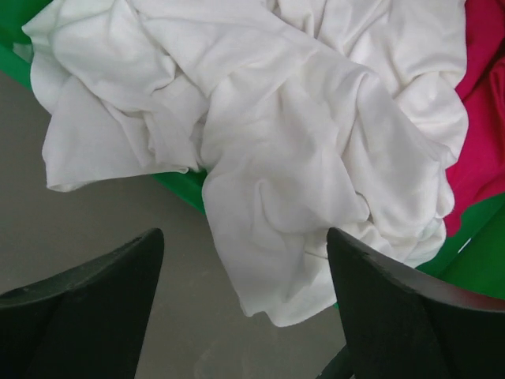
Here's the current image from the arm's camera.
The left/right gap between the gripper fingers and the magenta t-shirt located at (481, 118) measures 15.3 centimetres right.
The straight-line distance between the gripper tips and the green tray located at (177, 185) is 4.9 centimetres.
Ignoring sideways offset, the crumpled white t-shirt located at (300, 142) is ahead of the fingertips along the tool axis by 3.7 centimetres.
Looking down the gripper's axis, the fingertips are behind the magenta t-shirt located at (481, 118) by 8.3 centimetres.
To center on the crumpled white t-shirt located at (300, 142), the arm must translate right.
